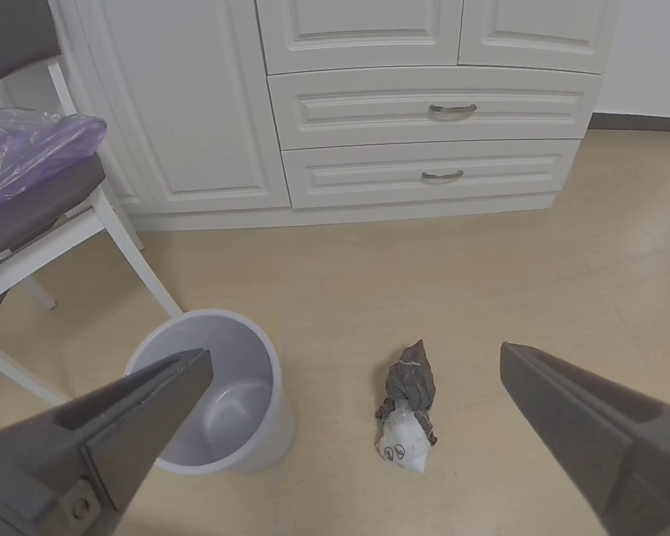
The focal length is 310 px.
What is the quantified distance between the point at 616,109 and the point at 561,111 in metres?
1.03

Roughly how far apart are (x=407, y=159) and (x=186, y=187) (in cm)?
58.2

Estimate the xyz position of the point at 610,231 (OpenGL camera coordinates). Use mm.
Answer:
(848, 67, -770)

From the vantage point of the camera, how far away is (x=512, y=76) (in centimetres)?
53.2

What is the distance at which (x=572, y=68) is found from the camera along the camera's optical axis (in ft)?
1.64

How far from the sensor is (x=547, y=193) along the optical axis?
0.80 metres

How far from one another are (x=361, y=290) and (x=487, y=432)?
0.40 meters

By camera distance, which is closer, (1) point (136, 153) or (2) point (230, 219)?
(1) point (136, 153)

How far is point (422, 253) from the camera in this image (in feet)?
2.65

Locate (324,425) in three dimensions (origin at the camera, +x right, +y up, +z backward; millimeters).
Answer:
(-21, -294, -573)

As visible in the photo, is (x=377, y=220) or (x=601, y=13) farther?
(x=377, y=220)

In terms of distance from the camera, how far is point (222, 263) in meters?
0.84

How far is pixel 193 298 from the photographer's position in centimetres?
77.2

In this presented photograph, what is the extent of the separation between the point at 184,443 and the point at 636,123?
84.54 inches

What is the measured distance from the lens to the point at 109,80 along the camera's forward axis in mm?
533

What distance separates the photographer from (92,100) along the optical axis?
56.7 centimetres

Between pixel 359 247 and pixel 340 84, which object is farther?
pixel 359 247

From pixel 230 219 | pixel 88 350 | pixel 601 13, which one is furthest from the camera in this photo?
pixel 230 219

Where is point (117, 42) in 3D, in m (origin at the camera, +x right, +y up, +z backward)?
(-0.468, 0.440, -0.467)

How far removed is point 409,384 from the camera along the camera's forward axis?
50.6 centimetres

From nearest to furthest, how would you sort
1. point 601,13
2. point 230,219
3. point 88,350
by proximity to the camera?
point 601,13, point 88,350, point 230,219

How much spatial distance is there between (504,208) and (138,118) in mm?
1019

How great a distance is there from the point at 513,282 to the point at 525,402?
0.74 metres
